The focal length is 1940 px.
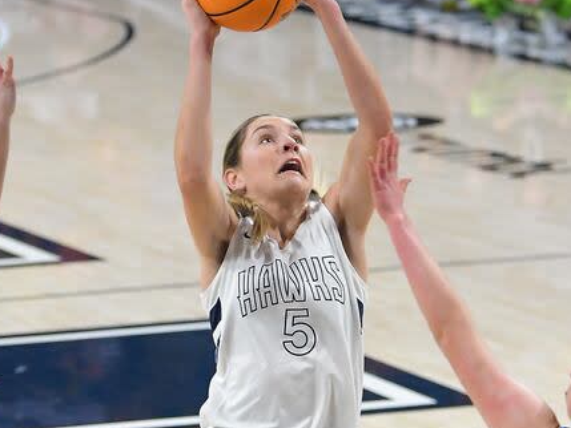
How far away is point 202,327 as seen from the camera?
851 cm

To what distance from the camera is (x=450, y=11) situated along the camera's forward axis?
1796 cm

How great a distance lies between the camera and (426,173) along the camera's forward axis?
37.6 ft

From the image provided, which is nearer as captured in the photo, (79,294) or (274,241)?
(274,241)

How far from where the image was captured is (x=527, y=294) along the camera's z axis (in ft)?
29.3

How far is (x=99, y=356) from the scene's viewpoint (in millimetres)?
8120

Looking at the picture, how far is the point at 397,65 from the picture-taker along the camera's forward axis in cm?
1521

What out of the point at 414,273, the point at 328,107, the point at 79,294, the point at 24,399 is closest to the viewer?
the point at 414,273

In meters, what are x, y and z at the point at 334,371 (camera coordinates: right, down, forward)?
(0.12, 0.37, 4.55)

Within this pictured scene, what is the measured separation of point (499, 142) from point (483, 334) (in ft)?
13.7

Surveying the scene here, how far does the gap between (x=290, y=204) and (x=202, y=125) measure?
0.30m

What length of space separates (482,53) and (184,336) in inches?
314

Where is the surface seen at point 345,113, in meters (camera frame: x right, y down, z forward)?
(0.41, -0.69, 13.31)

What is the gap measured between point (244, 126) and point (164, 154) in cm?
728

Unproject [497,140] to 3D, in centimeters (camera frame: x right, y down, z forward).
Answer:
(136, -47, 1248)

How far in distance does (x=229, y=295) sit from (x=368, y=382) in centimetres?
315

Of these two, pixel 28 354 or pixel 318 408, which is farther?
pixel 28 354

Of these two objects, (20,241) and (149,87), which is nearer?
(20,241)

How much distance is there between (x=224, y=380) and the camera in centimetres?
464

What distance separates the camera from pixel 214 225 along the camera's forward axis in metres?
4.71

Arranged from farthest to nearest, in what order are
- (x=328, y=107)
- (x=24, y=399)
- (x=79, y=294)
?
(x=328, y=107), (x=79, y=294), (x=24, y=399)

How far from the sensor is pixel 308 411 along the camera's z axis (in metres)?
4.55

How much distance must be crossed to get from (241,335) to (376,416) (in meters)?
2.81
